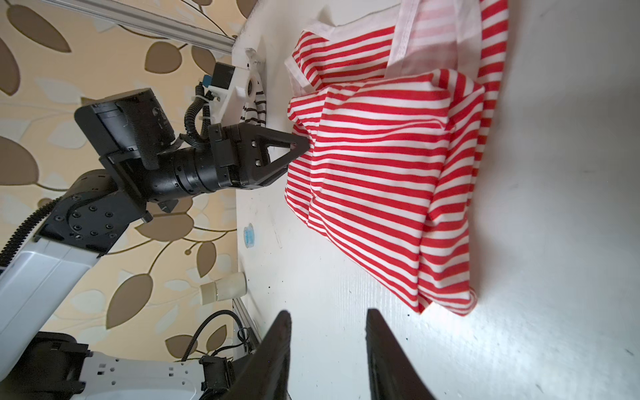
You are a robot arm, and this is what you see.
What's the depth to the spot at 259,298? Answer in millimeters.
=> Depth: 543 mm.
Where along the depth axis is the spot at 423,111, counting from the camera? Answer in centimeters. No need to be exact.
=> I'd estimate 14 cm.
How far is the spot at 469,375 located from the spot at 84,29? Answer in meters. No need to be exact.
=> Roughly 0.90 m in a straight line.
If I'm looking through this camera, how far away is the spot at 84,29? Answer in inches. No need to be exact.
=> About 21 in from the camera.
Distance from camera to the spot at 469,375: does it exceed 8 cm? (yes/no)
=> Yes.
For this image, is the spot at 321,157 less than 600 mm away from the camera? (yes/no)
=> Yes.
